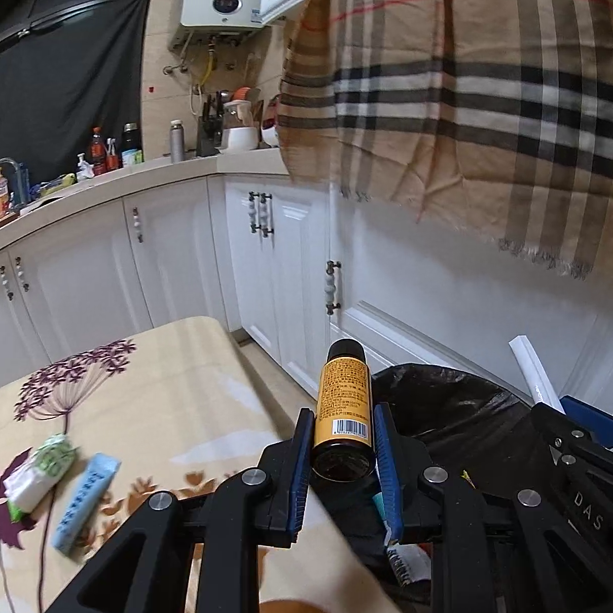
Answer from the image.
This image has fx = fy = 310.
1. Set the gripper width for the small brown bottle seen at (344, 400): how wide is it?
0.021 metres
2. What's farther from the viewpoint: the small brown bottle seen at (344, 400) or the checked beige scarf seen at (517, 127)?
a: the small brown bottle b: the checked beige scarf
b
3. How long would a straight line from the black-lined trash bin seen at (446, 405) to the flowered tablecloth seen at (161, 385) be?
a: 0.321 metres b: 0.202 metres
a
